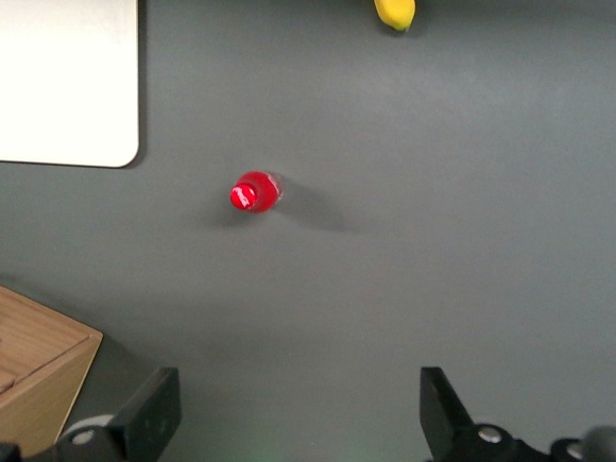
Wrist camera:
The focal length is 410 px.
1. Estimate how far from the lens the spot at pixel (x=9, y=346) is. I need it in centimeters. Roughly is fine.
55
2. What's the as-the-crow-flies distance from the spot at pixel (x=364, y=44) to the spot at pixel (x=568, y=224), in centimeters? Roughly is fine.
41
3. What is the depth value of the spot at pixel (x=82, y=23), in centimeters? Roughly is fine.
59
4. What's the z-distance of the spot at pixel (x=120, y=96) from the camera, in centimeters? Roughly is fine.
60
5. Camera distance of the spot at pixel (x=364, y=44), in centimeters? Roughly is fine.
58
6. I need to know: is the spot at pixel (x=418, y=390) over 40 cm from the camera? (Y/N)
Y.
